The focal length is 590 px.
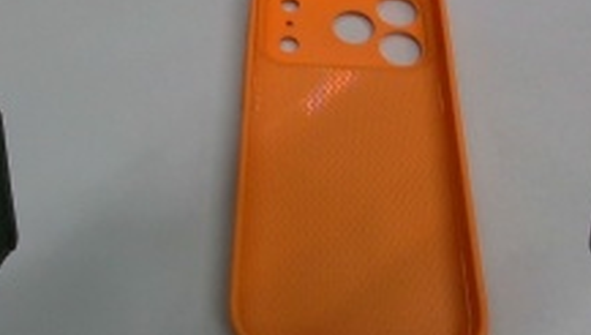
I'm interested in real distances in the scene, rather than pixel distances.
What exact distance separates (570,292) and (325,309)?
0.249 feet

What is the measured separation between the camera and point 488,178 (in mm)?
208

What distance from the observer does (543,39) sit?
9.36 inches

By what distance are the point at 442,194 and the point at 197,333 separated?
9.1 centimetres

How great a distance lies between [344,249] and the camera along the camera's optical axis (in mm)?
191

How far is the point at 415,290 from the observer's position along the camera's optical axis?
0.187 m

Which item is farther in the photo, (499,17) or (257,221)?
(499,17)

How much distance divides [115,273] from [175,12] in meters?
0.108

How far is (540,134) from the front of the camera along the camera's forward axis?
217mm

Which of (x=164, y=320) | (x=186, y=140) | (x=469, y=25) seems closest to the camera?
(x=164, y=320)

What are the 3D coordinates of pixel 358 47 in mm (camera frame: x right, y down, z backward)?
(24, -46, -227)

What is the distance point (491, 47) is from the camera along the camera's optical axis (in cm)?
23.4

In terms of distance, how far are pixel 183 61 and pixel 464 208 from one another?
0.371ft

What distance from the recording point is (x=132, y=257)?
0.609 feet

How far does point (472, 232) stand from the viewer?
0.631ft

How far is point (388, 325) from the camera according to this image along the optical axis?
18.2 centimetres

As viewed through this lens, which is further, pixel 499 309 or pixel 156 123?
pixel 156 123

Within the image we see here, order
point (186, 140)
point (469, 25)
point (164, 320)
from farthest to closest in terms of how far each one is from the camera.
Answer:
point (469, 25), point (186, 140), point (164, 320)

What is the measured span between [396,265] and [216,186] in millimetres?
63

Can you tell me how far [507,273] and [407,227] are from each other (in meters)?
0.033

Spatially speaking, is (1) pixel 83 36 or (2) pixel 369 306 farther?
(1) pixel 83 36

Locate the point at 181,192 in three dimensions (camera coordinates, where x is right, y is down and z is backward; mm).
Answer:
(-38, 8, -197)

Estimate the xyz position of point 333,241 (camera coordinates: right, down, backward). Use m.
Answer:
(0.012, 0.023, -0.192)
